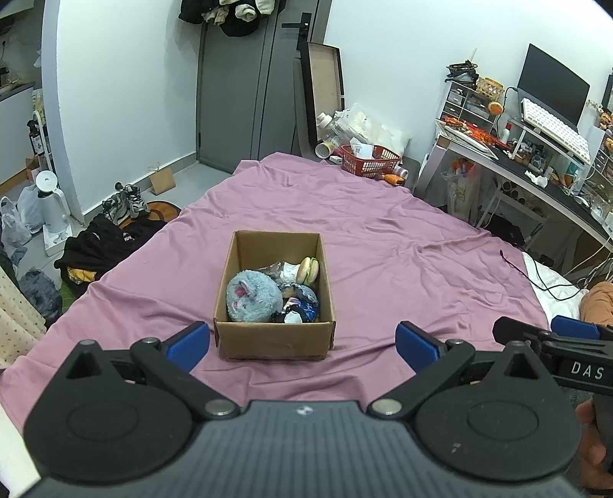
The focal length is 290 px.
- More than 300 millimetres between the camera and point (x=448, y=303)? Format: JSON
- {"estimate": true}
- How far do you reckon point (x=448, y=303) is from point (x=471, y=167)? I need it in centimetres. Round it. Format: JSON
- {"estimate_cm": 76}
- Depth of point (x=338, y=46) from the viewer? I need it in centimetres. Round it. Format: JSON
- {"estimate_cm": 106}
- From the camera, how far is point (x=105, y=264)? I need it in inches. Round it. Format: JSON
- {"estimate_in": 33}
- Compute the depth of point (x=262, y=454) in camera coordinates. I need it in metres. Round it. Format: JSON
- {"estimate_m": 0.04}
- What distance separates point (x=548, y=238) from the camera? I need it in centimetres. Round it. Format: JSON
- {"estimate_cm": 104}
